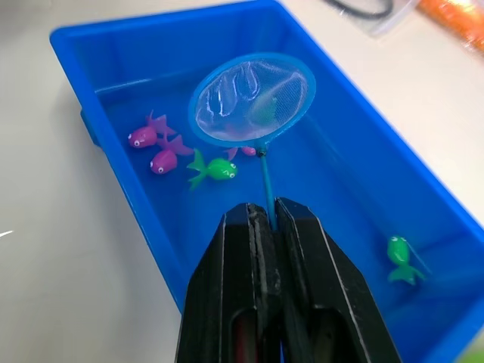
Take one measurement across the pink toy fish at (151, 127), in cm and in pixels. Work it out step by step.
True span ≈ 3.6 cm
Edge pixels: (128, 140), (166, 120)
Apparent span = sqrt((166 - 128)^2 + (140 - 120)^2) = 43 px
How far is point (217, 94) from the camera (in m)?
0.181
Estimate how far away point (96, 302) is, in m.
0.193
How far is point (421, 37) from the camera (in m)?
0.443
